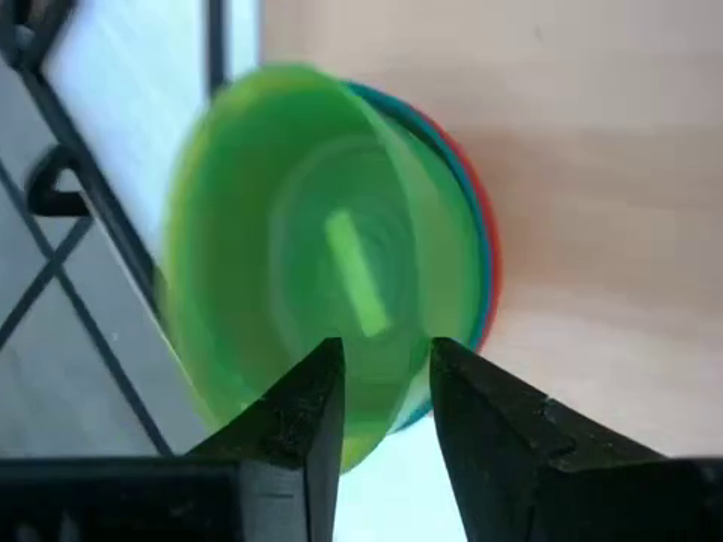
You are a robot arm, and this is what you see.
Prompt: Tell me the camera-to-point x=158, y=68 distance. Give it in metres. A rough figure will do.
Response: 0.44 m.

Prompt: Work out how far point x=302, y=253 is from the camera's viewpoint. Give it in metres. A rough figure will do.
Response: 0.19 m.

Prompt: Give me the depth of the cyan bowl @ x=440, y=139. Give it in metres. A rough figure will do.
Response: 0.14 m.

